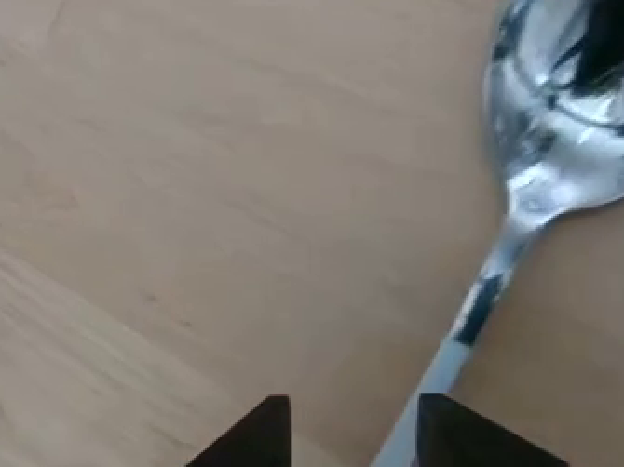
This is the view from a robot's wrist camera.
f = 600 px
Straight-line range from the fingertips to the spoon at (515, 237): four centimetres.
